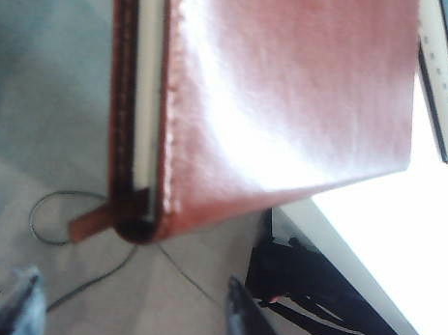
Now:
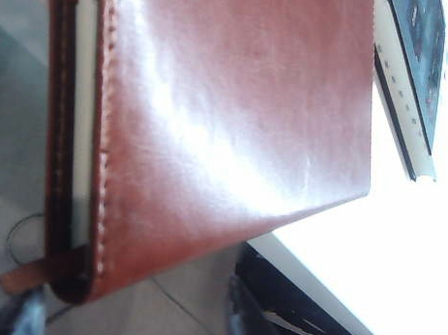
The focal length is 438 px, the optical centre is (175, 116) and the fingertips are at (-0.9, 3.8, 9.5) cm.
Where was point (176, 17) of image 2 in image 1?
out of view
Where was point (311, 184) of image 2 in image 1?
[357, 151]
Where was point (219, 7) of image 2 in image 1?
out of view
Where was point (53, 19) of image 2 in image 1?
out of view
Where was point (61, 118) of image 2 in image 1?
[125, 58]
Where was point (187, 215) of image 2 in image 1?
[244, 166]
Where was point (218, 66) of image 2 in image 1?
[278, 16]
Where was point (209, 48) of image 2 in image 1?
out of view
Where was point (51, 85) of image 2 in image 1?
[115, 25]
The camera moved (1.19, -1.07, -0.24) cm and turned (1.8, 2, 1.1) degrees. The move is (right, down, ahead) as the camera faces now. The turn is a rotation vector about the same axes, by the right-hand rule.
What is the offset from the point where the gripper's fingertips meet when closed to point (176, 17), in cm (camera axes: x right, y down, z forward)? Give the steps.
Match in image 1: out of view, so can't triangulate
Depth by eye ≈ 11.7 cm
Right of the camera = (x - centre x) × depth / focal length = (176 - 175) × 11.7 / 438 = 0.0 cm
Down from the camera = (y - centre y) × depth / focal length = (17 - 116) × 11.7 / 438 = -2.6 cm
Offset = (right, down, depth) - fingertips = (0.0, -2.6, 11.7) - (-0.9, 3.8, 9.5) = (0.9, -6.4, 2.2) cm
If I closed now, would that point be between the fingertips? no
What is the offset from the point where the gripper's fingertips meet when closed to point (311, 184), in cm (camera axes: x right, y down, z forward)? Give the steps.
Match in image 1: (357, 151)
Lens distortion: small
With the camera's turn undone = (357, 151) rotated by (-1.8, -2, -1.1) degrees = (341, 161)
Parallax in x = 341 - 311 = 30 px
Pixels from centre = 341 - 175 = 166 px
Depth = (focal length × move right - pixels from centre × move ahead) / parallax = (438 × 1.19 - 166 × (-0.24)) / 30 = (521.22 - (-39.84)) / 30 = 561.06 / 30 = 18.7 cm
Right of the camera = (x - centre x) × depth / focal length = (311 - 175) × 18.7 / 438 = 5.8 cm
Down from the camera = (y - centre y) × depth / focal length = (184 - 116) × 18.7 / 438 = 2.9 cm
Offset = (right, down, depth) - fingertips = (5.8, 2.9, 18.7) - (-0.9, 3.8, 9.5) = (6.7, -0.9, 9.2) cm
If I closed now, would that point be between the fingertips? no
